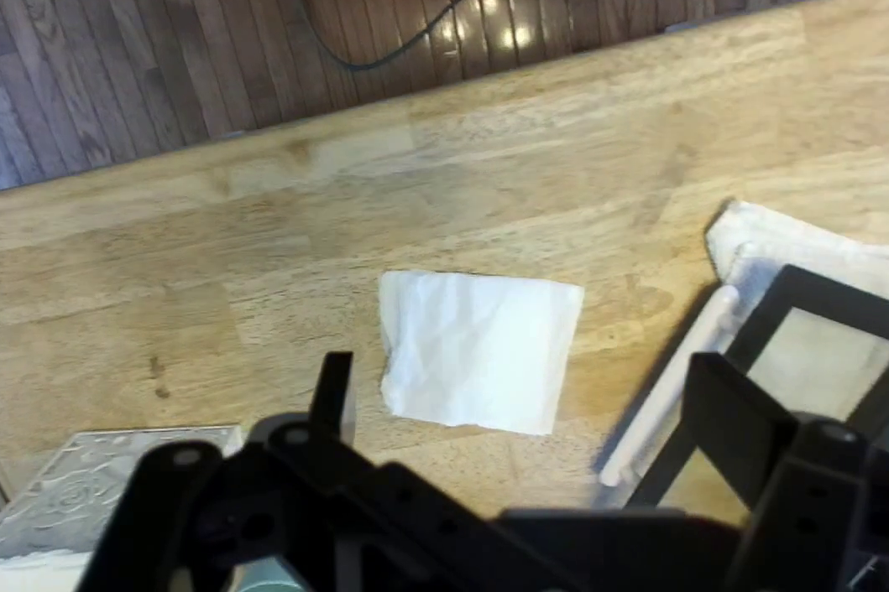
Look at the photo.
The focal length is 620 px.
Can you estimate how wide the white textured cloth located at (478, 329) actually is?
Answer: 15.8 centimetres
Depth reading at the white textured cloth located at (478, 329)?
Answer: 52.1 centimetres
